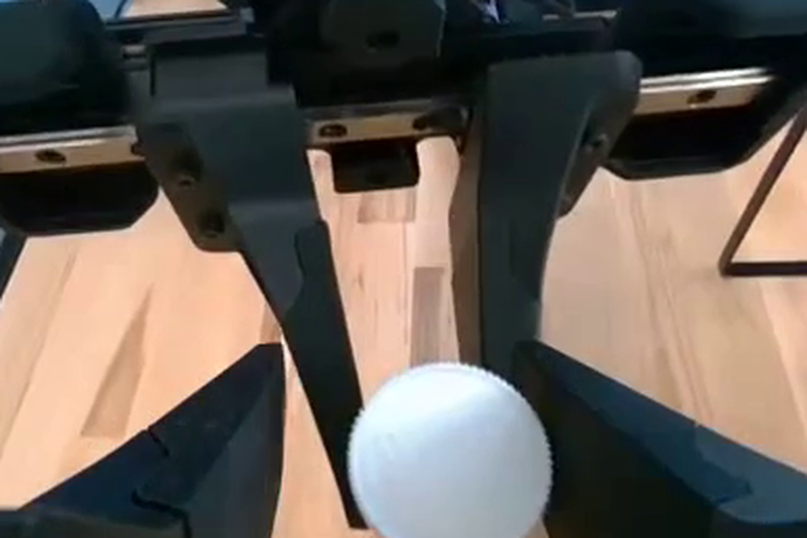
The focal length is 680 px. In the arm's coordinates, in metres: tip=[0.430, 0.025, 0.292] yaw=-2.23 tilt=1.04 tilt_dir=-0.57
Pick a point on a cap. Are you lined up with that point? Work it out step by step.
Cap: at (451, 466)
Going straight down, the gripper lands: below the picture
Gap right in the picture ≈ 0.005 m
Gap up in the picture ≈ -0.021 m (as if seen from straight overhead; perspective puts the point's pixel above the landing spot)
Picture right, in the arm's axes = (cos(yaw), sin(yaw)) = (cos(-2.23), sin(-2.23)) = (-0.612, -0.790)
Picture up, in the arm's axes = (-sin(yaw), cos(yaw)) = (0.790, -0.612)
Move = gap right × picture right + gap up × picture up = 0.005 × (-0.612, -0.790) + (-0.021) × (0.790, -0.612) = (-0.020, 0.009) m
Target = tip + move = (0.430, 0.025) + (-0.020, 0.009) = (0.410, 0.034) m
Length of the move = √((-0.020)² + 0.009²) = 0.022 m
Lined up (within 0.02 m)? 0.022 ≥ 0.02, so no
